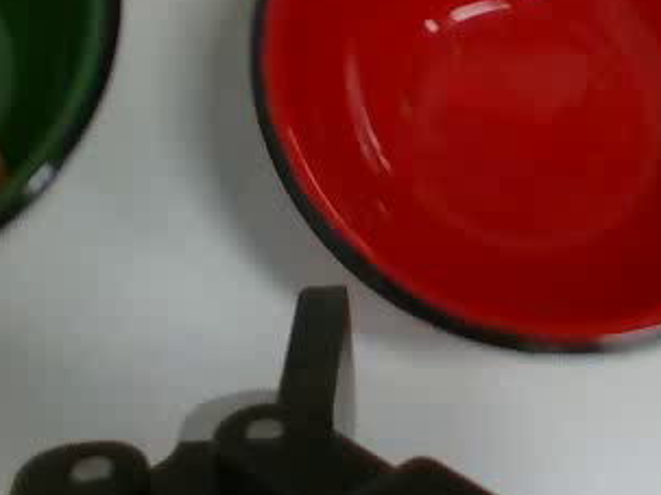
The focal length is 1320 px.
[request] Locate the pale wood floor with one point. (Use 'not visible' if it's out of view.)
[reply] not visible
